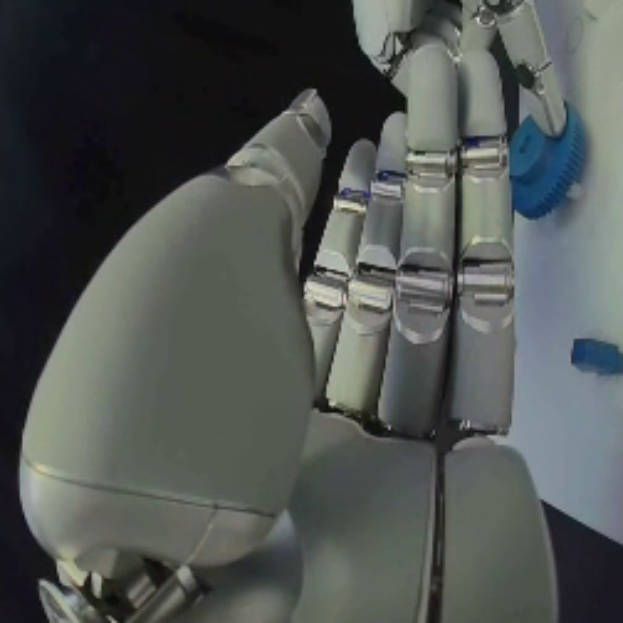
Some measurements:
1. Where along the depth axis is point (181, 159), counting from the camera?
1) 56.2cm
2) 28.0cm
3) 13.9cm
1) 56.2cm
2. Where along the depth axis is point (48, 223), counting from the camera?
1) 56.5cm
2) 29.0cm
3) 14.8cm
1) 56.5cm
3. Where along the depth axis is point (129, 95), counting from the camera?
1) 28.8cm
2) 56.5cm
2) 56.5cm
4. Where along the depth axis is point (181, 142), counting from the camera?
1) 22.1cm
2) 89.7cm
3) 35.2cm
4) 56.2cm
4) 56.2cm
